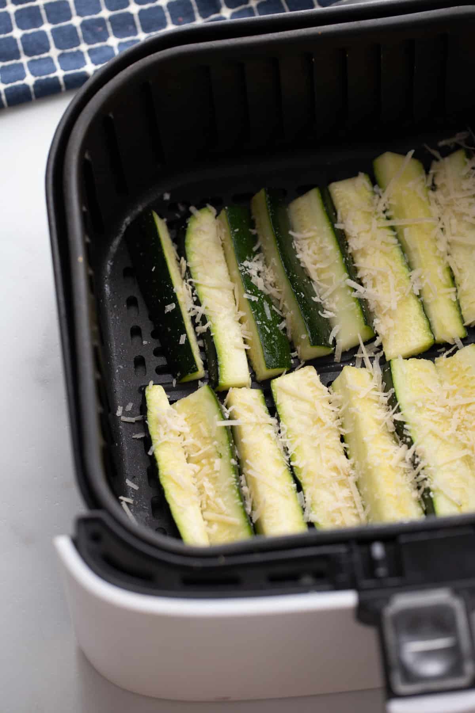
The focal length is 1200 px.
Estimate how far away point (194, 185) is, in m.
0.52
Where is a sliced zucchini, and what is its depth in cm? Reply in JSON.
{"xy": [420, 241], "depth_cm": 50.0}
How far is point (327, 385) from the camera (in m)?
0.48
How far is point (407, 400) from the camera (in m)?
0.46
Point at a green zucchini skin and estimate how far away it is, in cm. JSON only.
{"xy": [161, 296], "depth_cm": 48.7}
